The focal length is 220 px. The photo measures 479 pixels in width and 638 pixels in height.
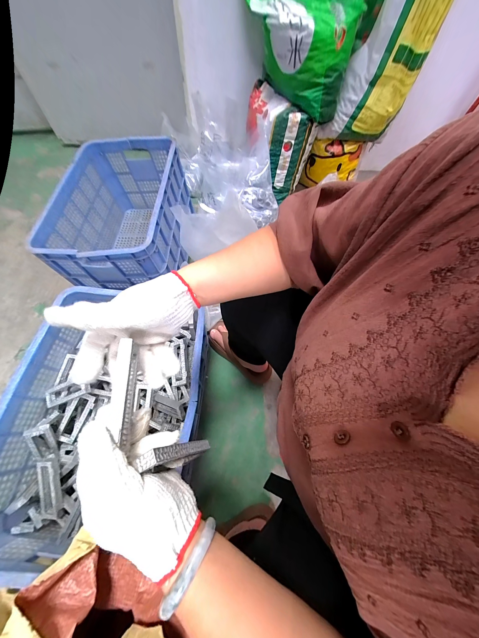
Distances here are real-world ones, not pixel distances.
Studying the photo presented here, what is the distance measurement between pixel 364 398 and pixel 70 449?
2.045 feet

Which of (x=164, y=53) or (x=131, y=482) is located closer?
(x=131, y=482)

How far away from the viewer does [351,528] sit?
0.156 metres

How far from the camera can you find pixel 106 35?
835 mm

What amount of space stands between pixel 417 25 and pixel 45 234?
4.557 ft

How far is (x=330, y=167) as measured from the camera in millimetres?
1003

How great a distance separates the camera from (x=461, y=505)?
0.387ft

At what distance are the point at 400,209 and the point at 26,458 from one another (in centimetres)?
76.6

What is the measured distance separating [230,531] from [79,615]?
1.074ft

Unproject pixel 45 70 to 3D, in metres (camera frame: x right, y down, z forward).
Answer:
(-0.790, -1.013, 0.903)

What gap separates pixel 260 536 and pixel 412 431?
0.956ft

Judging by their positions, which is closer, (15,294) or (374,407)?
(374,407)

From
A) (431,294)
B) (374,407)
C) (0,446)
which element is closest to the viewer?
(431,294)

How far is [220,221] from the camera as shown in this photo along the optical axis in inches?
22.25

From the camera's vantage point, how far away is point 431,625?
0.376 ft

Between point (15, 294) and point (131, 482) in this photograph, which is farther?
point (15, 294)

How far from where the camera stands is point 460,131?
0.152 metres

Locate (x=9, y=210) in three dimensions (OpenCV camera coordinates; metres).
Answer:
(-1.016, -0.480, 0.980)

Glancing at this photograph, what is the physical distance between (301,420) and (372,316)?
11.9cm

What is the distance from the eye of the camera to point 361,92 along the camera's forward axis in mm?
820

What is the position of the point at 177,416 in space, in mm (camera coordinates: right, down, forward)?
(-144, 225, 512)

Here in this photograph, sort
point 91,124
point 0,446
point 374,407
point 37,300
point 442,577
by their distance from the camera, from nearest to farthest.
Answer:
1. point 442,577
2. point 374,407
3. point 0,446
4. point 37,300
5. point 91,124

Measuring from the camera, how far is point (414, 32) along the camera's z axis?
760mm
